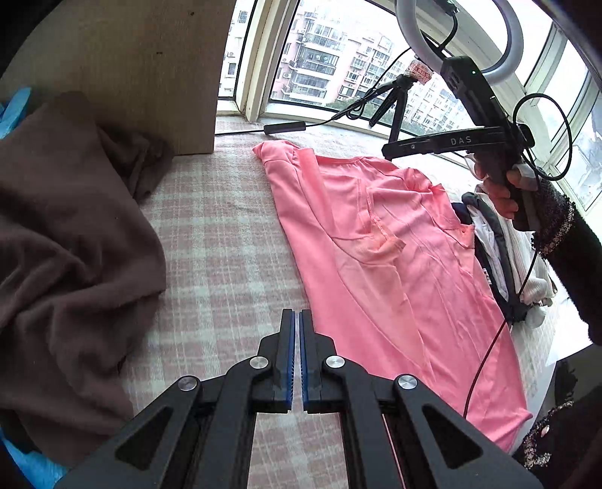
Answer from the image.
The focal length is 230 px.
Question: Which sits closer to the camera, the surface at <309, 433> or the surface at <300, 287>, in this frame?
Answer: Of the surface at <309, 433> and the surface at <300, 287>, the camera is closer to the surface at <309, 433>.

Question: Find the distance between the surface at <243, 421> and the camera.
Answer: In camera coordinates, the surface at <243, 421> has a depth of 5.0cm.

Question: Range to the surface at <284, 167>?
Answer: The scene depth at the surface at <284, 167> is 28.2cm.

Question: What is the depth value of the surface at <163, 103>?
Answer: The depth of the surface at <163, 103> is 20.9cm.

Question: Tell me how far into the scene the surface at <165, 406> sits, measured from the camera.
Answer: The estimated depth of the surface at <165, 406> from the camera is 5.1cm.

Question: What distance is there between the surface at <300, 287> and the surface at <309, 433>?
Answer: The 3D distance between the surface at <300, 287> and the surface at <309, 433> comes to 13.9cm.

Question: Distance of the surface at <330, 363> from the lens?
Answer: The depth of the surface at <330, 363> is 7.6cm.

